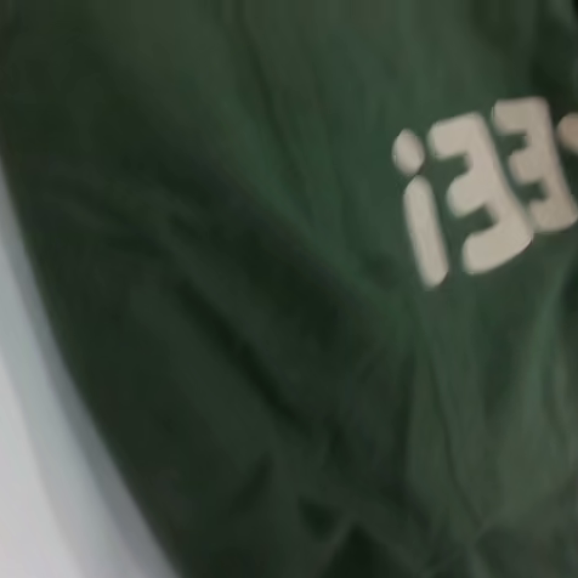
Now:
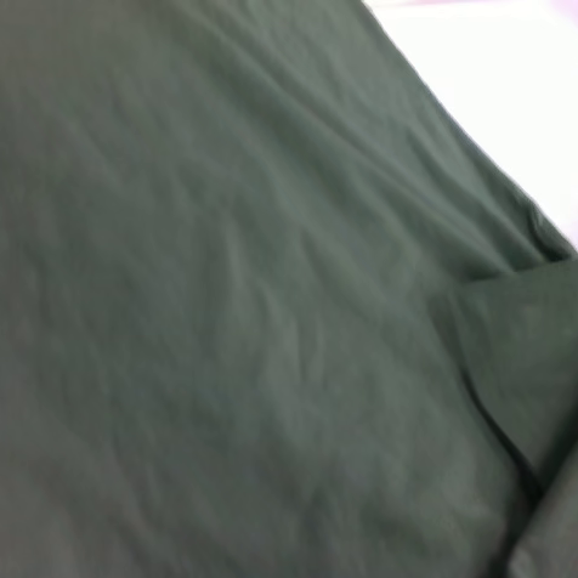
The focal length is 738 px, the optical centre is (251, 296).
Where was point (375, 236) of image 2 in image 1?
out of view
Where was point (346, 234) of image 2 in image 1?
out of view
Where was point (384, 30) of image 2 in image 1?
out of view
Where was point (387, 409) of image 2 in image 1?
[439, 53]
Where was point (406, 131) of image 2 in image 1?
out of view
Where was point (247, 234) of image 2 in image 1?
out of view
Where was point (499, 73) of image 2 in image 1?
out of view
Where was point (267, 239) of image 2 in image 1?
out of view
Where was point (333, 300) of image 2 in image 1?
out of view
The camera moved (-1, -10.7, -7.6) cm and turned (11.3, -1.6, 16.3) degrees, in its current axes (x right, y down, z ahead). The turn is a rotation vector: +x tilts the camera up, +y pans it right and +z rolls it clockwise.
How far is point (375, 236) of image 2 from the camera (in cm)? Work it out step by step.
Same point in image 1: out of view, so can't triangulate
Depth by eye ~ 41.5 cm
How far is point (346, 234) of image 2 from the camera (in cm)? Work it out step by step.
Same point in image 1: out of view, so can't triangulate
Depth by eye ~ 40.9 cm
